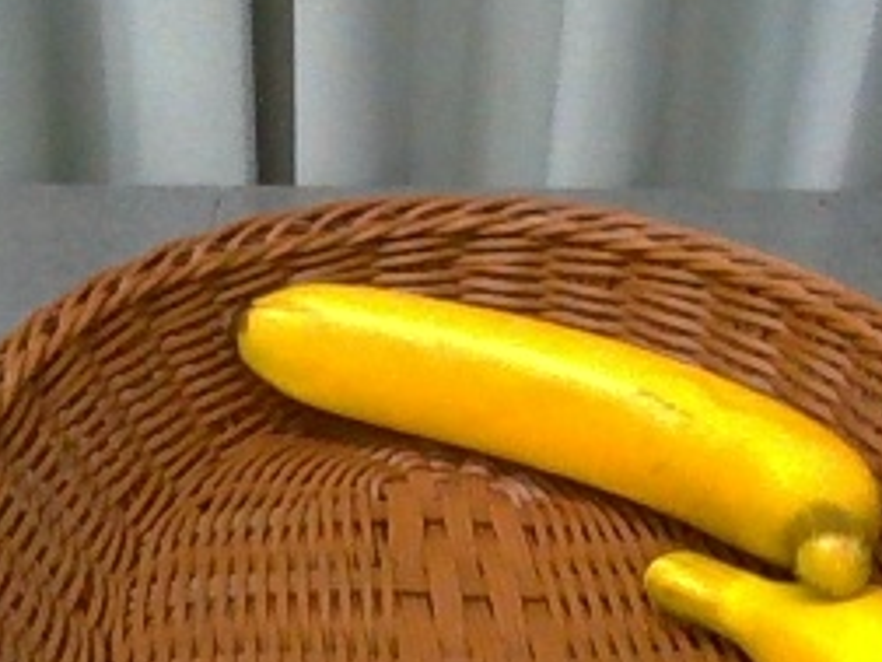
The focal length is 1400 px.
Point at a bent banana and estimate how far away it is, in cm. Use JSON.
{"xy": [610, 415], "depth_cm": 36.5}
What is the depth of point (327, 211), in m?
0.43
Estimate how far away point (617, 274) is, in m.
0.41
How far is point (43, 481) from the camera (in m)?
0.35
